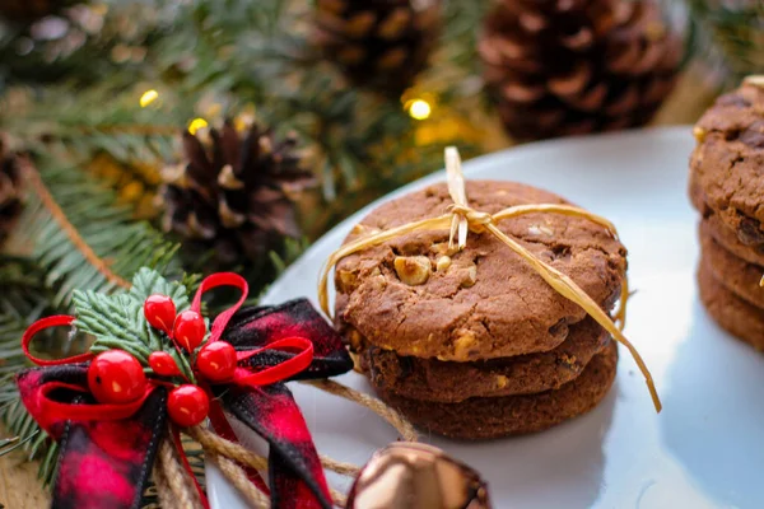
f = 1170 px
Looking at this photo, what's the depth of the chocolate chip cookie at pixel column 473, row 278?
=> ~28.0 centimeters
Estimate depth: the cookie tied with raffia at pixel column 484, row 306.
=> ~27.2 centimeters
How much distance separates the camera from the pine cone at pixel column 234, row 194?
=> ~33.7 centimeters
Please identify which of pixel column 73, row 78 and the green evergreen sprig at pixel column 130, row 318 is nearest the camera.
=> The green evergreen sprig at pixel column 130, row 318
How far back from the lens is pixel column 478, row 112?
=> ~44.3 centimeters
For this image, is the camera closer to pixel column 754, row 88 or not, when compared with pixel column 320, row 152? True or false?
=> True
